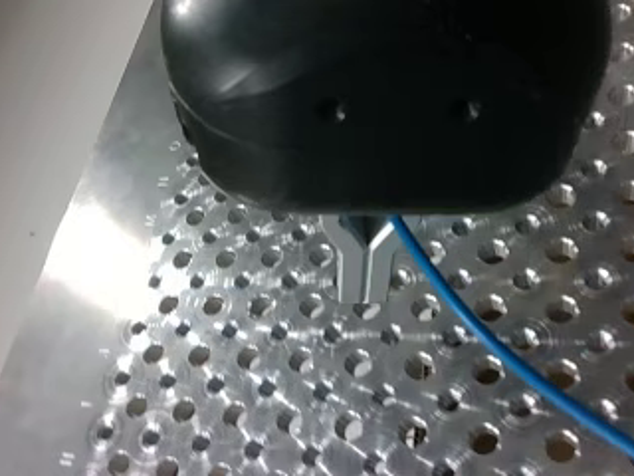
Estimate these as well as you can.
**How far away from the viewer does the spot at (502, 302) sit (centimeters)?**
18.4 centimeters.

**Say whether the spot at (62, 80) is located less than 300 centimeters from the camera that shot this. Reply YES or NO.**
YES.

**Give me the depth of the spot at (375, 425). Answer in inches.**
7.1 inches.

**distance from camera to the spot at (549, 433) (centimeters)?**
16.4 centimeters.

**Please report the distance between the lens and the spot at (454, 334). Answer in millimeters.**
184 millimeters.

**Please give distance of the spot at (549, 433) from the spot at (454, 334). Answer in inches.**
1.5 inches.

